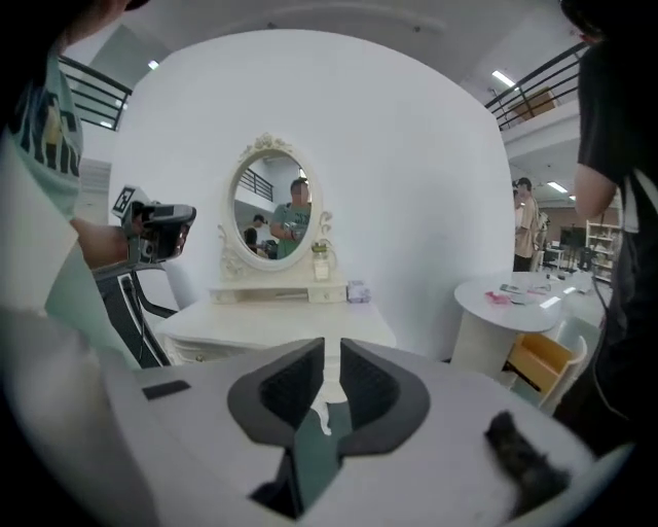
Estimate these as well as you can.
From this vantage point, how far off is point (x=334, y=337) (centimetres)? No need to be exact.
46
Could you check which is nearer to the camera, the small drawers seen at (x=278, y=295) or point (x=205, y=337)?
point (x=205, y=337)
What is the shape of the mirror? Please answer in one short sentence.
The mirror is oval.
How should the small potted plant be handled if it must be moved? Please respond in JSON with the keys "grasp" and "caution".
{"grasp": "hold the container gently around its sides", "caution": "keep it upright and avoid crushing the leaves"}
how far between the small drawers seen at (x=278, y=295) and point (x=444, y=134)
Answer in centimetres. No need to be exact.
137
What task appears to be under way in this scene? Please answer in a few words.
Operating or testing handheld gripper equipment.
